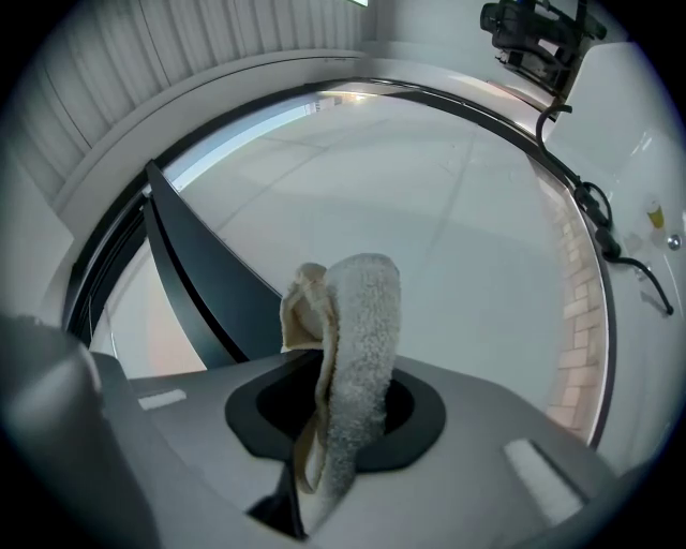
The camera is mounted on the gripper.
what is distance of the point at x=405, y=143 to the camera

about 40.6 cm

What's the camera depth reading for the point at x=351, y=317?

about 7.3 cm

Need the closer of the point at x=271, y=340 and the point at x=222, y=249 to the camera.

the point at x=271, y=340

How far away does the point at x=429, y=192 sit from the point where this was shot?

about 29.7 cm

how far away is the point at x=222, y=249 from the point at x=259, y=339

about 11.7 cm

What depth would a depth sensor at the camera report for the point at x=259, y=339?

about 11.3 cm

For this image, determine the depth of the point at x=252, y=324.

about 11.9 cm

